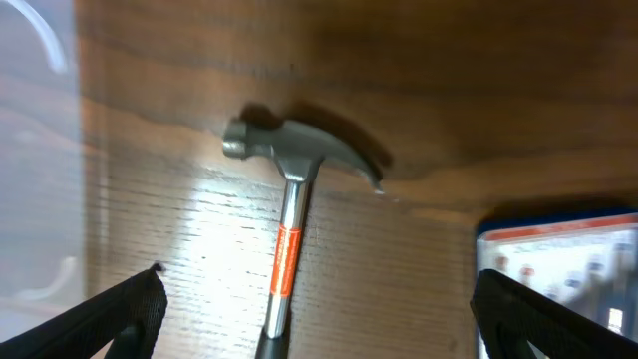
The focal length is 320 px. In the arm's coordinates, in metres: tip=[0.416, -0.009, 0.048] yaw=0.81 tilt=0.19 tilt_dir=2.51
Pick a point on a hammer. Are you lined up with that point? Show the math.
Hammer: at (297, 145)
Going straight down, the gripper lands at: (319, 224)
Gap right in the image ≈ -0.009 m
Gap up in the image ≈ 0.038 m
Image right, in the arm's axes = (cos(yaw), sin(yaw)) = (cos(0.81), sin(0.81)) = (0.689, 0.724)
Image up, in the arm's axes = (-sin(yaw), cos(yaw)) = (-0.724, 0.689)
Move = gap right × image right + gap up × image up = -0.009 × (0.689, 0.724) + 0.038 × (-0.724, 0.689) = (-0.034, 0.020) m
Goal = tip + move = (0.416, -0.009) + (-0.034, 0.020) = (0.382, 0.011) m
Distance to move = √((-0.034)² + 0.020²) = 0.039 m
Lined up (within 0.02 m)? 0.039 ≥ 0.02, so no
